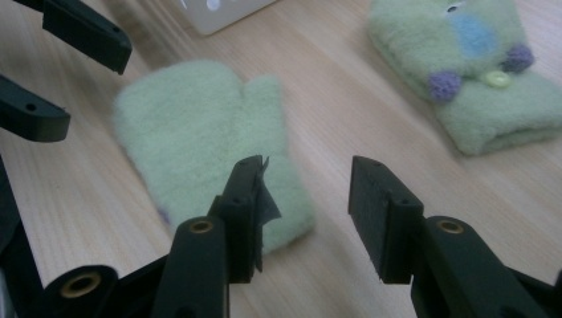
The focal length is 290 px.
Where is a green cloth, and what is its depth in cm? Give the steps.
Position in the image: (198, 121)
Edge pixels: (143, 179), (285, 140)
Span in the image = sqrt((285 - 143)^2 + (179 - 140)^2) = 147 px
Real span ≈ 7.1 cm
Distance = focal length * real span / span in the image = 290 * 7.1 / 147 = 14.0 cm
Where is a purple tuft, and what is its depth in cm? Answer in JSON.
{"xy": [520, 60], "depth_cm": 14.0}
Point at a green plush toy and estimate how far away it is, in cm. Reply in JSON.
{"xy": [451, 44], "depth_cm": 14.2}
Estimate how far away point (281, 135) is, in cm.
14.6
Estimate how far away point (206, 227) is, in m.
0.066
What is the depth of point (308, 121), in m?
0.160
